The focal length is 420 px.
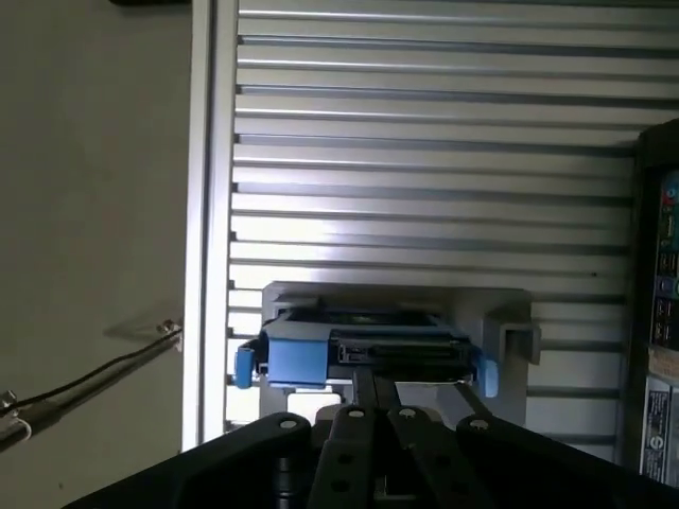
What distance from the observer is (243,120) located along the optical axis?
343 mm

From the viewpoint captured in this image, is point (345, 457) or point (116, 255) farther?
point (116, 255)

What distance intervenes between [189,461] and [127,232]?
48.52 inches

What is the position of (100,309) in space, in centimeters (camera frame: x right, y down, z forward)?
(-68.0, 13.9, 118.7)

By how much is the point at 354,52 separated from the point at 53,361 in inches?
50.45

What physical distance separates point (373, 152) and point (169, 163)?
98.9 centimetres

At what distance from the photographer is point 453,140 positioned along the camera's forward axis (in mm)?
337

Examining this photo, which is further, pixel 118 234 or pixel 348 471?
pixel 118 234

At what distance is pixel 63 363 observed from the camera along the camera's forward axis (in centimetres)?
119.5

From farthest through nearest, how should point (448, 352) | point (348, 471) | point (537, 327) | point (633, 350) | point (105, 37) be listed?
point (105, 37) → point (633, 350) → point (537, 327) → point (448, 352) → point (348, 471)

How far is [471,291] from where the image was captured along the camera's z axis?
338 millimetres

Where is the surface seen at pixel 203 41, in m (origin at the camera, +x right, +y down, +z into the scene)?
(-0.111, -0.179, 0.341)

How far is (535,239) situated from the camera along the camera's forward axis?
0.34 m

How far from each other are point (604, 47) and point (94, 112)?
1.27 metres

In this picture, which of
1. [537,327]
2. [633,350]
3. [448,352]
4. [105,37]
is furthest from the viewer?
[105,37]

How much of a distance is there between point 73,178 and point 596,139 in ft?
4.25

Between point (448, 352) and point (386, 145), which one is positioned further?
point (386, 145)

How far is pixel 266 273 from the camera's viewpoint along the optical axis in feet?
1.13

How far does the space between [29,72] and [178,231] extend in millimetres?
642

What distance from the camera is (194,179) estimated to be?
1.132ft

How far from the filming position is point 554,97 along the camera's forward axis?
0.33 meters

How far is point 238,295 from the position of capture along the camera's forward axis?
346 millimetres

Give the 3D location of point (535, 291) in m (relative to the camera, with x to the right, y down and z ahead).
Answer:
(0.159, 0.025, 0.340)
